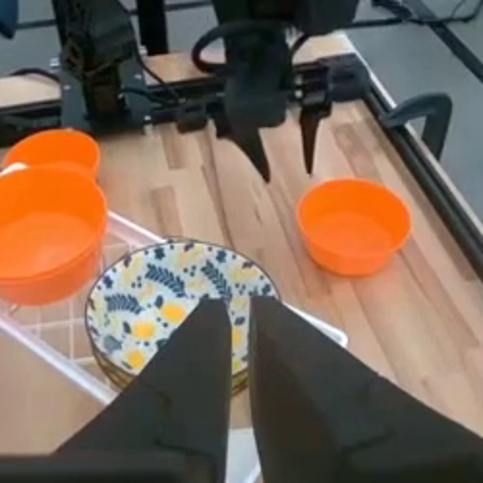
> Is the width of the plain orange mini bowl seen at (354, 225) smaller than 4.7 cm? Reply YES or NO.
NO
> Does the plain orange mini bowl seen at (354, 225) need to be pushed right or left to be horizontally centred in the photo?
left
